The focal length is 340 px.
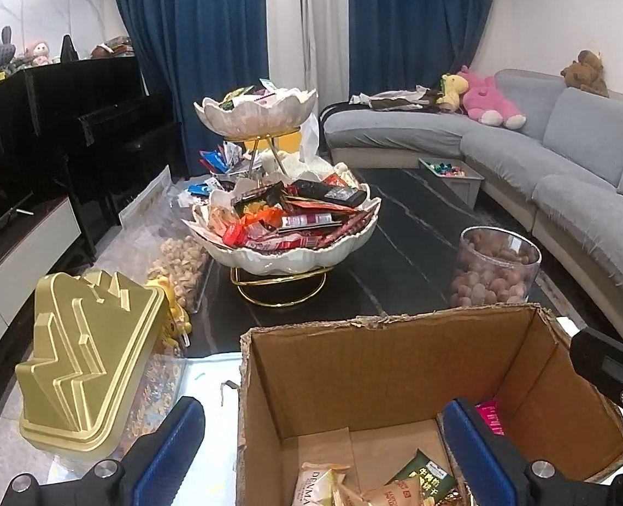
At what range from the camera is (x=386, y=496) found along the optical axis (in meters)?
0.193

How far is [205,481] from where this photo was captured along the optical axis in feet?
0.831

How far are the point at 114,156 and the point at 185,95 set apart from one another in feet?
2.858

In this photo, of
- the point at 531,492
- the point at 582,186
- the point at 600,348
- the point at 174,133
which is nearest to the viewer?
the point at 531,492

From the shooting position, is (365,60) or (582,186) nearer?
(582,186)

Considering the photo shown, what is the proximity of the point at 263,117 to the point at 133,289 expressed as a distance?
290 mm

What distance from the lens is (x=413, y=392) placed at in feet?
0.863

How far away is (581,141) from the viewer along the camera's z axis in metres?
1.328

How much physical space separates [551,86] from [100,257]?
286.3 cm

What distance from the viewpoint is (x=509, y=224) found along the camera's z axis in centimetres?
145.4

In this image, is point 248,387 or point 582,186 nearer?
point 248,387

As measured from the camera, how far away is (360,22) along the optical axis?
6.842 feet

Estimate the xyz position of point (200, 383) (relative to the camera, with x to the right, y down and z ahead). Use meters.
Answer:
(-0.133, 0.149, 0.359)

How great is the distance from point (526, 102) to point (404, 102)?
2.922 feet

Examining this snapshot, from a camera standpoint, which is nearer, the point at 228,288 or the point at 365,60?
the point at 228,288

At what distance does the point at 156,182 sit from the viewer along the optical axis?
0.504 metres

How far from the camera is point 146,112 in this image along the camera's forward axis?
1873mm

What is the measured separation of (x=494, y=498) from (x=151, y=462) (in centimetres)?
9.3

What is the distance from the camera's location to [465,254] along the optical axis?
331 millimetres

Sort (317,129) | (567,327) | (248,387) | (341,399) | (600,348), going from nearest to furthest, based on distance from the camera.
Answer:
(600,348), (248,387), (341,399), (567,327), (317,129)

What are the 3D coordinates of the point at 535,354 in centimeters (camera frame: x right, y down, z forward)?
(18.8, 7.8, 22.7)

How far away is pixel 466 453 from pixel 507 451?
0.015 m

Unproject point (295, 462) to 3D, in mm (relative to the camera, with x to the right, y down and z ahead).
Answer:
(-16, 190, 264)
